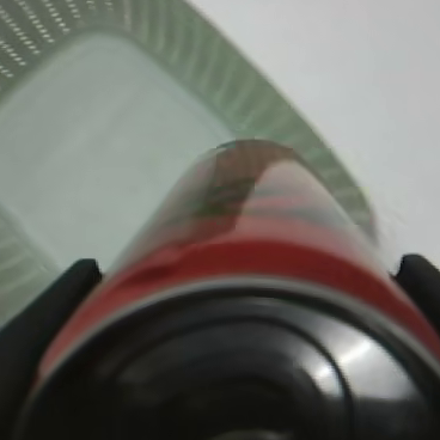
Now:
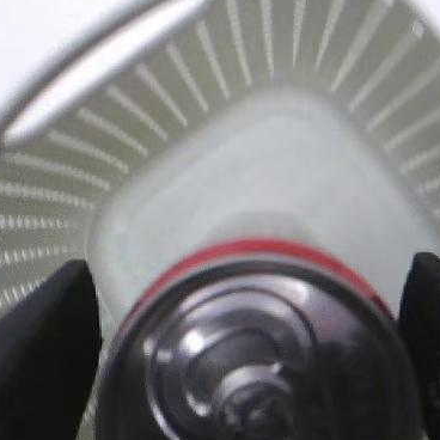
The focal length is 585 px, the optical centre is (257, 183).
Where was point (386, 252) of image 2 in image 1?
[181, 137]
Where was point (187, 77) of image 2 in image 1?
[11, 22]
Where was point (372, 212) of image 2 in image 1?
[167, 111]
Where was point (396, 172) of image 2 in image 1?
[177, 80]
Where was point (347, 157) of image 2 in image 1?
[145, 75]
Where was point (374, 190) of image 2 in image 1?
[167, 96]
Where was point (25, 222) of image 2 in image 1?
out of view
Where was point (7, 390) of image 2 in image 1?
on the gripper
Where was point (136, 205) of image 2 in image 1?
out of view
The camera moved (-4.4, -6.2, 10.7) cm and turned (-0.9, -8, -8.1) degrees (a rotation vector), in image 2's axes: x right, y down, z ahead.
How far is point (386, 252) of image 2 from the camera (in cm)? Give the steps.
Same point in image 1: (181, 137)
Lens distortion: small
Without the rotation = (181, 137) rotated by (0.9, 8, 8.1) degrees = (271, 124)
Shift in y = 124 - 252 = -128 px
Pixels from centre = 124 - 183 = -59 px
Depth = (focal length * move down - pixels from centre * move ahead) / shift = (585 * (-6.2) - (-59) * 10.7) / (-128) = (-3627 - (-631.3)) / (-128) = -2995.7 / (-128) = 23.4 cm
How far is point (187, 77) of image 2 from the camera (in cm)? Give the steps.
Same point in image 1: (11, 22)
Lens distortion: small
Without the rotation = (11, 22) rotated by (0.9, 8, 8.1) degrees = (125, -7)
Shift in y = -7 - 77 = -84 px
Pixels from centre = -7 - 183 = -190 px
Depth = (focal length * move down - pixels from centre * move ahead) / shift = (585 * (-6.2) - (-190) * 10.7) / (-84) = (-3627 - (-2033)) / (-84) = -1594 / (-84) = 19.0 cm
